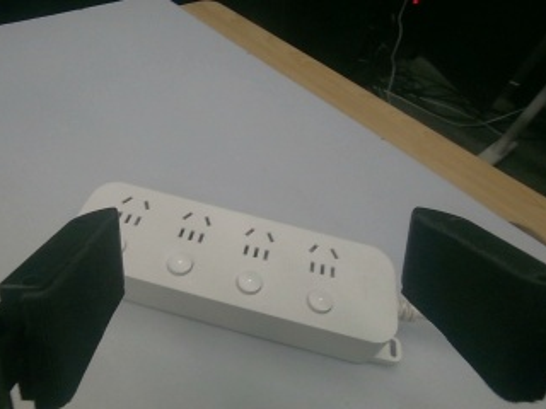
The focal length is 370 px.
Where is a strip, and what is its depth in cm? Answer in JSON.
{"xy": [244, 270], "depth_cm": 22.2}
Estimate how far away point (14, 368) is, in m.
0.061
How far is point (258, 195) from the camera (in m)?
0.309
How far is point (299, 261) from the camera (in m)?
0.230
